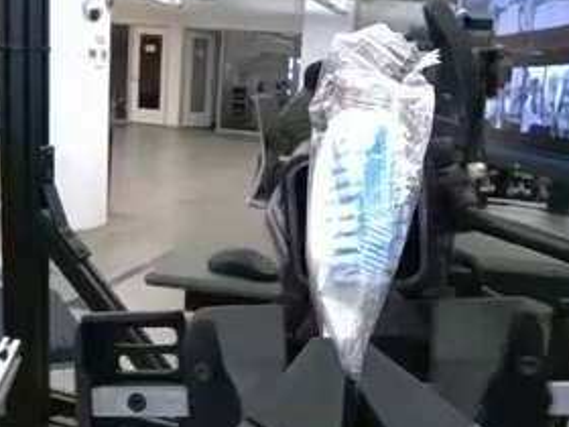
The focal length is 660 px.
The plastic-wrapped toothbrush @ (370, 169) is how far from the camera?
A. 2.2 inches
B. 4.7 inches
B
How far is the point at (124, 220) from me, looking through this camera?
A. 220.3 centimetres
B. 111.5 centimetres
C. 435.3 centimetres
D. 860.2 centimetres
C
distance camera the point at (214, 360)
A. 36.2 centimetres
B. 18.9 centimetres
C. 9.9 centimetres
B
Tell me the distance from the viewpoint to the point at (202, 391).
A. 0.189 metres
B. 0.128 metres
A
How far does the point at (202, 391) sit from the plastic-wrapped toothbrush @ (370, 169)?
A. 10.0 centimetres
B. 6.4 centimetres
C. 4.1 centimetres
A
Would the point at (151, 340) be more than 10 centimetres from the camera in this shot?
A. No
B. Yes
B
